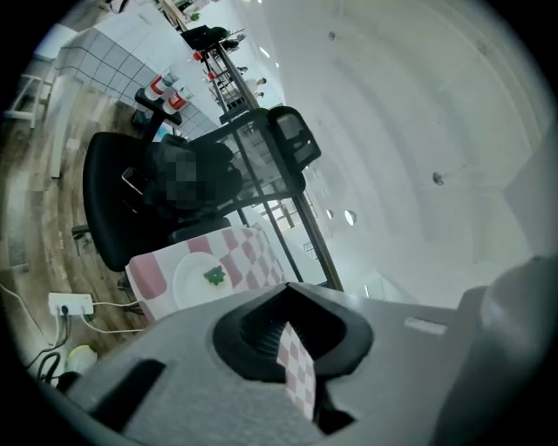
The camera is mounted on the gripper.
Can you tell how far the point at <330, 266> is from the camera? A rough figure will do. 807 millimetres or so.
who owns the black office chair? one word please unknown
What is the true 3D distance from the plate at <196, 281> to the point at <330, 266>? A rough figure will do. roughly 779 millimetres
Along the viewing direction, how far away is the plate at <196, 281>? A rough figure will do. 237 millimetres from the camera.
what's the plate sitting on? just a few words a pink and white checkered cloth
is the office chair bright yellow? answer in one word no
